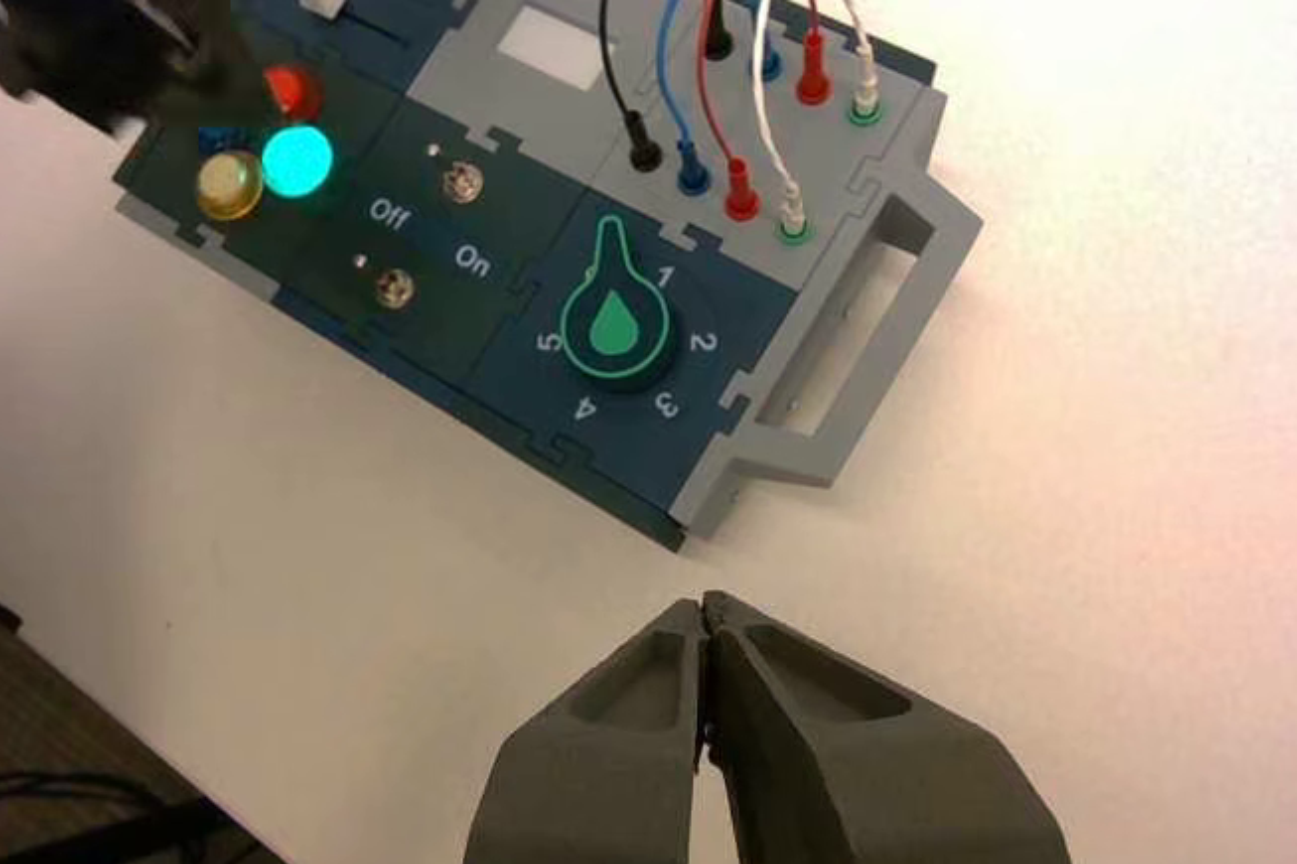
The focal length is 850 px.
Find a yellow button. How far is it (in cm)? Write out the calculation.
Location: (229, 177)
Edge pixels: (230, 151), (230, 219)
Span in the image = 219 - 151 = 68 px
Actual span ~ 2.9 cm
Depth = focal length * actual span / span in the image = 850 * 2.9 / 68 = 36.2 cm
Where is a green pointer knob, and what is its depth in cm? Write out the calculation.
Location: (614, 316)
Edge pixels: (560, 337), (654, 284)
Span in the image = sqrt((654 - 560)**2 + (337 - 284)**2) = 108 px
Actual span ~ 4.0 cm
Depth = focal length * actual span / span in the image = 850 * 4.0 / 108 = 31.5 cm
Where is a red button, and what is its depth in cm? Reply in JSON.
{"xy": [304, 100], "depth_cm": 37.2}
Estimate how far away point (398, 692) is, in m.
0.42
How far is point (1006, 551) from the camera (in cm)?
37.9
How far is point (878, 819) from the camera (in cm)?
7.2
